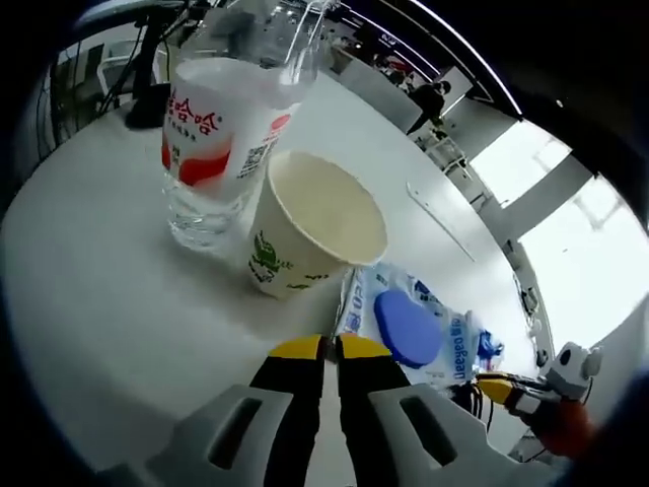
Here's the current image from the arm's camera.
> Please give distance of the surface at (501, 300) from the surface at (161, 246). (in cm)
~81.7 cm
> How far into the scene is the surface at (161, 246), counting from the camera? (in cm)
Roughly 11.3 cm from the viewpoint.
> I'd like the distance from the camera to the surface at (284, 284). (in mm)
Roughly 123 mm from the viewpoint.
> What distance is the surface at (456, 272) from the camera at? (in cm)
Roughly 36.6 cm from the viewpoint.
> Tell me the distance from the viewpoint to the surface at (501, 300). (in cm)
Maybe 52.4 cm.
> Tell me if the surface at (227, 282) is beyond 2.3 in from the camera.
Yes.
